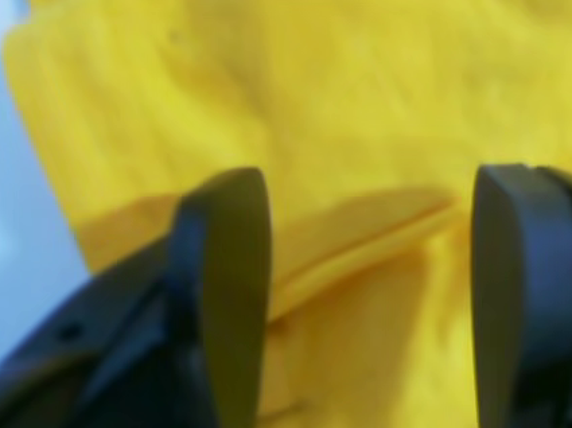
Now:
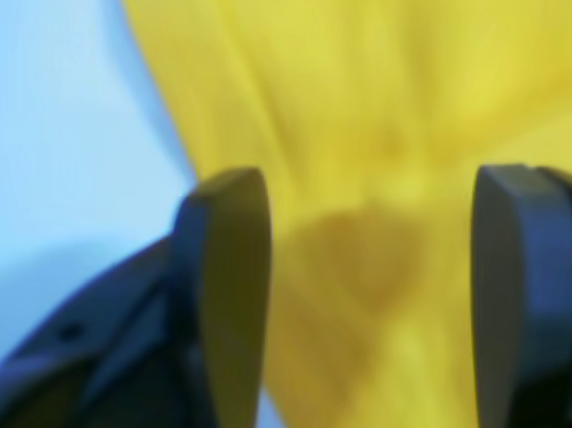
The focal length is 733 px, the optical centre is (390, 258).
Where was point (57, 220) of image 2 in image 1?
out of view
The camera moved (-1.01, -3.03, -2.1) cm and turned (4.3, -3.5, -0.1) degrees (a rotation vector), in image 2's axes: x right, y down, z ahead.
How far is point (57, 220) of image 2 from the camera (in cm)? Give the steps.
In image 1: out of view, so can't triangulate
Depth ≈ 17.8 cm
